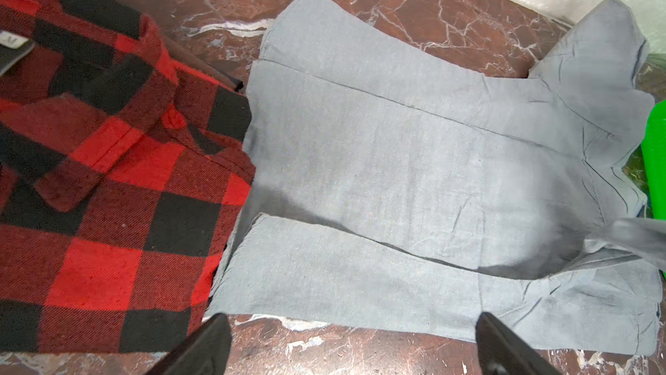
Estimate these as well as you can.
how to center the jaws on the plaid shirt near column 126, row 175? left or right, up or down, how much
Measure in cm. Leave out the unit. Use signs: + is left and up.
15.2, 1.8

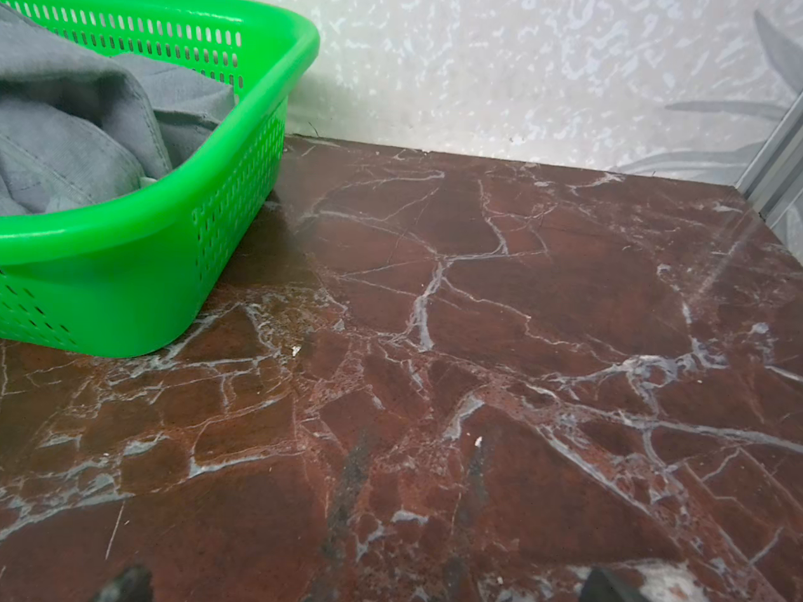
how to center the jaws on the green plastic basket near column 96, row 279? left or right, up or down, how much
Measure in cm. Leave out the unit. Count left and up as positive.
9.9, 3.4

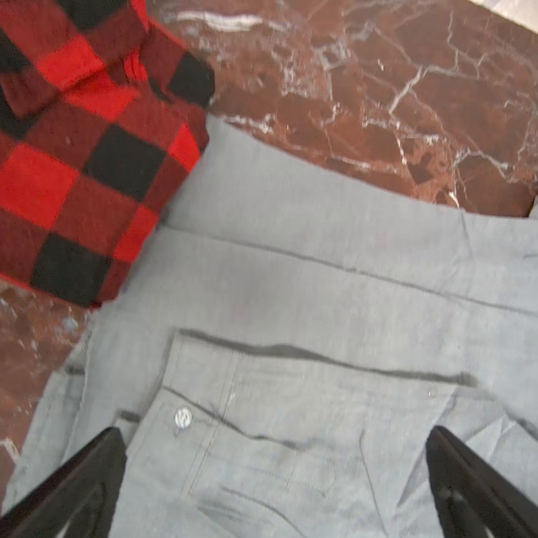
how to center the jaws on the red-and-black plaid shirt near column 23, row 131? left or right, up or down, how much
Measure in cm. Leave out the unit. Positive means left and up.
15.0, 7.5

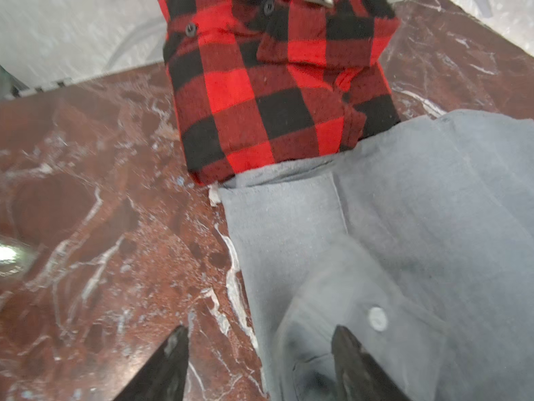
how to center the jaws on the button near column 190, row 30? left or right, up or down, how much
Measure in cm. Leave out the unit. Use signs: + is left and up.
6.2, 13.0

